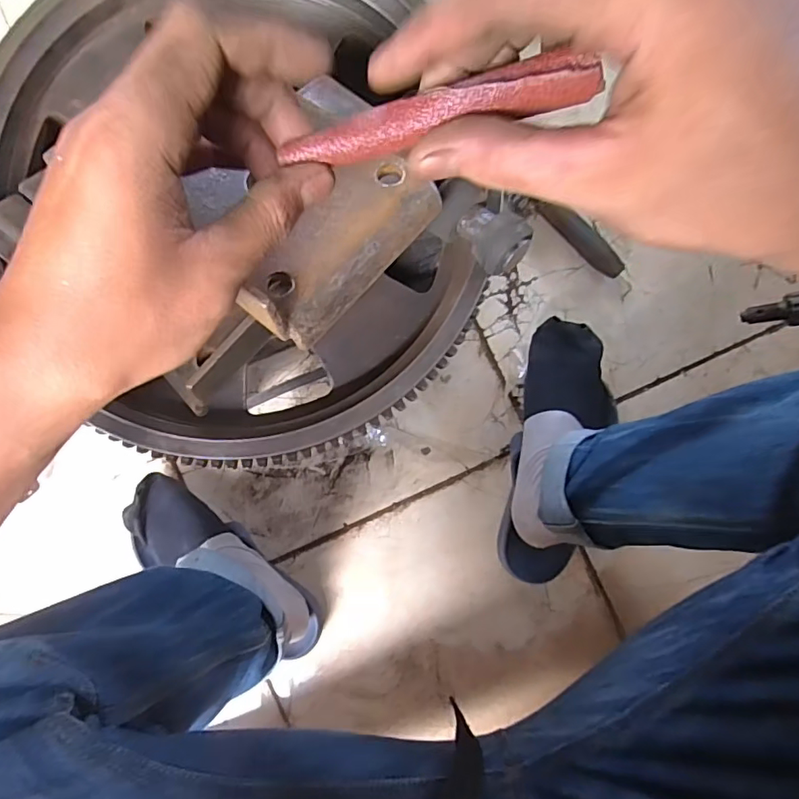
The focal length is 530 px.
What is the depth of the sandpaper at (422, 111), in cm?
16.6
